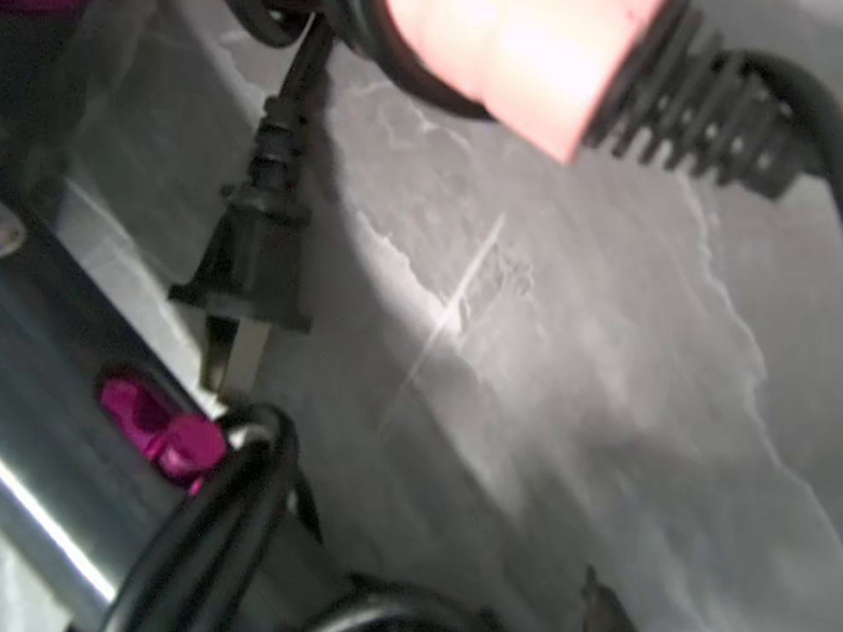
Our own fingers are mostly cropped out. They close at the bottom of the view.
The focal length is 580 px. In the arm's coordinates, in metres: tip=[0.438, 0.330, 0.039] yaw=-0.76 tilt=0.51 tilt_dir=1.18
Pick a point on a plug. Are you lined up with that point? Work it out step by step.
Plug: pixel (248, 276)
Going straight down, the gripper lands at: (503, 565)
Error right in the picture ≈ -0.045 m
Error up in the picture ≈ 0.054 m
Picture right, in the arm's axes = (cos(yaw), sin(yaw)) = (cos(-0.76), sin(-0.76)) = (0.725, -0.689)
Picture up, in the arm's axes = (-sin(yaw), cos(yaw)) = (0.689, 0.725)
Move = error right * picture right + error up * picture up = -0.045 * (0.725, -0.689) + 0.054 * (0.689, 0.725) = (0.005, 0.070) m
Target = tip + move = (0.438, 0.330) + (0.005, 0.070) = (0.443, 0.400) m
Distance to move = sqrt(0.005^2 + 0.070^2) = 0.070 m
Lined up (within 0.02 m)? 0.070 >= 0.02, so no
